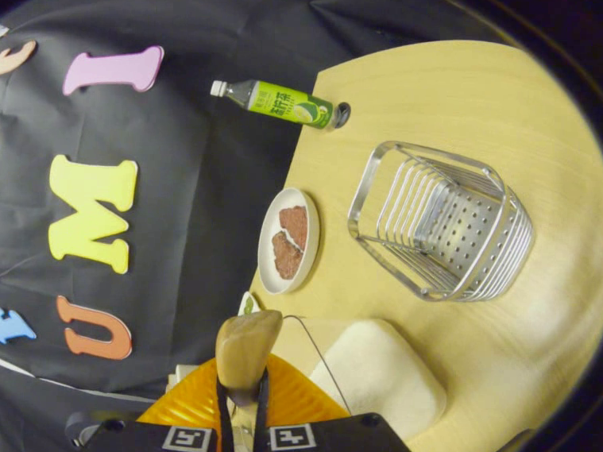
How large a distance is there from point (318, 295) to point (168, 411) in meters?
0.343

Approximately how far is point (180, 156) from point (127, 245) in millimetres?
333

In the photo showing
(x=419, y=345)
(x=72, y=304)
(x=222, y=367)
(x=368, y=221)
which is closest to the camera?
(x=222, y=367)

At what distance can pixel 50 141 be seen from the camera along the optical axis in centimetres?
41.7

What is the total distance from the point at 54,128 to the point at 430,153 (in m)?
0.872

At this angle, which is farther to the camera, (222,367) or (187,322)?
(187,322)

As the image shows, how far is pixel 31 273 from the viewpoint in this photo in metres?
0.463

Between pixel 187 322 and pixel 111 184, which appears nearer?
pixel 111 184

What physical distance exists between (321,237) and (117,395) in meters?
1.112

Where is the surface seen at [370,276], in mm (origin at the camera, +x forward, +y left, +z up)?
(308, -90, -68)

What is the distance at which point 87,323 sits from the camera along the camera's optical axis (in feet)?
1.909

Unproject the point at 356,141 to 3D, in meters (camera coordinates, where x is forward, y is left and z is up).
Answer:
(0.378, -0.093, 0.151)

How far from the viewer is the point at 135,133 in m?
0.516

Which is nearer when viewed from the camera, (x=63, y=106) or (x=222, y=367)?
(x=222, y=367)

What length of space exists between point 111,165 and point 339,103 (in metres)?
0.588

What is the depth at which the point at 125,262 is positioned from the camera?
60.8cm

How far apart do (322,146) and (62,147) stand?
70.2 centimetres

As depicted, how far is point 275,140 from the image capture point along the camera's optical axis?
654 millimetres

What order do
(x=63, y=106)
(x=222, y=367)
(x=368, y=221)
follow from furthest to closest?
(x=63, y=106), (x=368, y=221), (x=222, y=367)

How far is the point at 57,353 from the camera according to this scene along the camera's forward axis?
50.9cm

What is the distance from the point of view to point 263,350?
0.101 meters

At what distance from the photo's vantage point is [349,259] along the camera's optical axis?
0.350 metres

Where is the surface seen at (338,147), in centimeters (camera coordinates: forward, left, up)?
(42.2, -7.0, 15.5)
